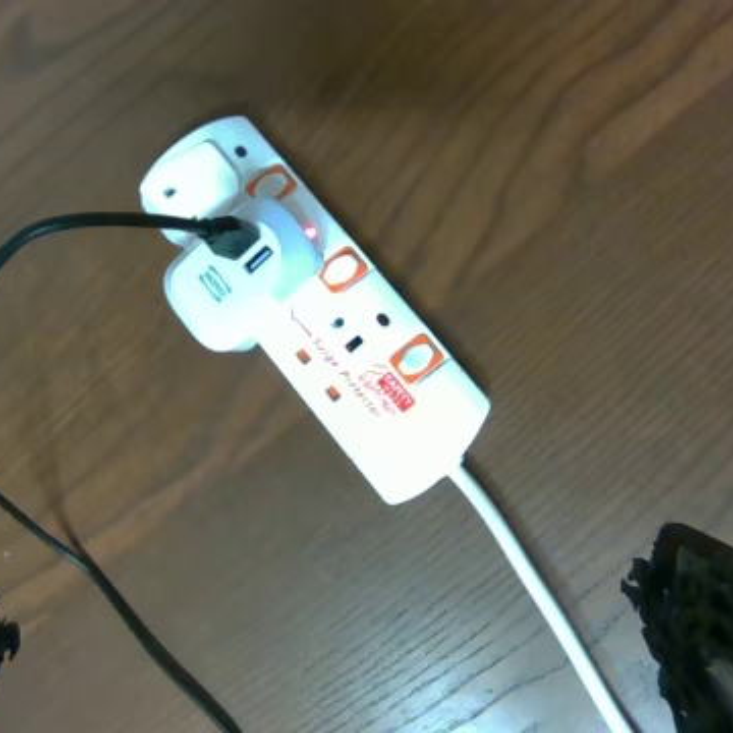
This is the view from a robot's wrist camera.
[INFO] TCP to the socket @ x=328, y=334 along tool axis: 0.22 m.
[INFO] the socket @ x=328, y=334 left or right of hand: Right.
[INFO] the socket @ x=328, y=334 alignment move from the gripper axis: 0.02 m to the right, 0.05 m down.
